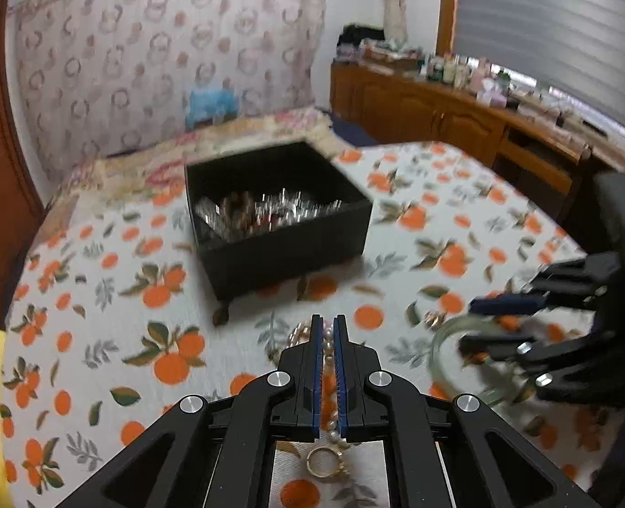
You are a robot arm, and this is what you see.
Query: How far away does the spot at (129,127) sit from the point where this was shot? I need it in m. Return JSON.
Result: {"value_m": 1.521}
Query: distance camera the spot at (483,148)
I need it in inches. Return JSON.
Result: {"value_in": 43.8}
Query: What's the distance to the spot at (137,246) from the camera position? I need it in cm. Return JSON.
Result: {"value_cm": 24.4}
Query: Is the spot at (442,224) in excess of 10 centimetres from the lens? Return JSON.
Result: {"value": true}
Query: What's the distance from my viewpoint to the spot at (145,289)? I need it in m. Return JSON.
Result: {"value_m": 0.209}
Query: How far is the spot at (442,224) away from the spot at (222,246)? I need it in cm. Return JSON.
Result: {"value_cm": 22.3}
